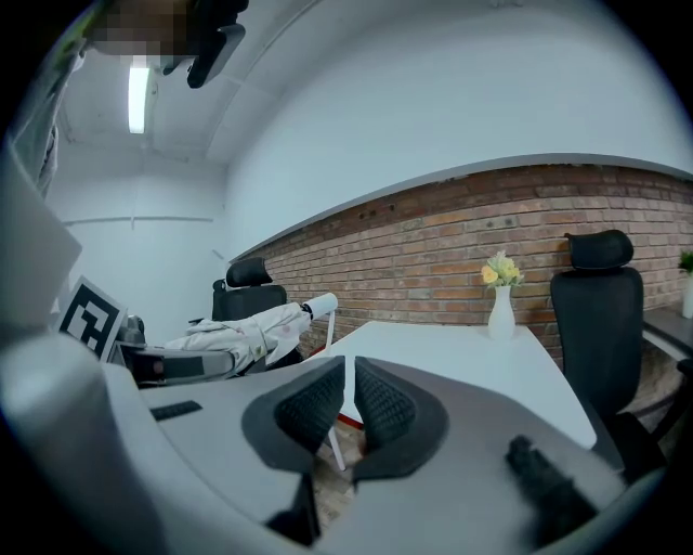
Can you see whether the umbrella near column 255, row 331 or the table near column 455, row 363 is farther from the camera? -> That's the table.
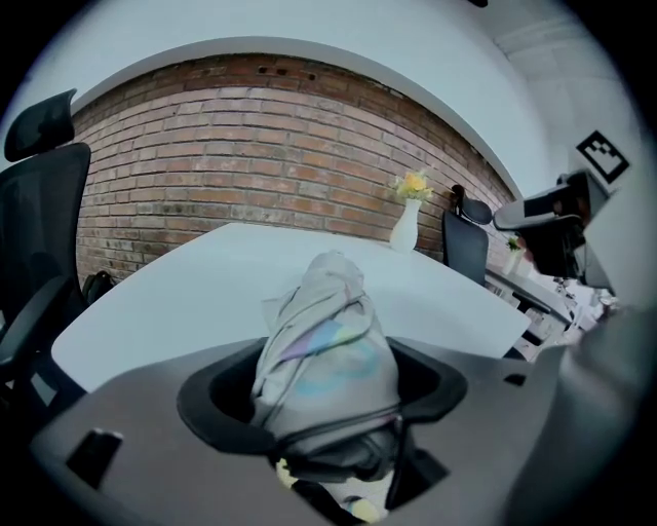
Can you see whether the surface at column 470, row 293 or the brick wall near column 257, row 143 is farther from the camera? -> That's the brick wall near column 257, row 143.
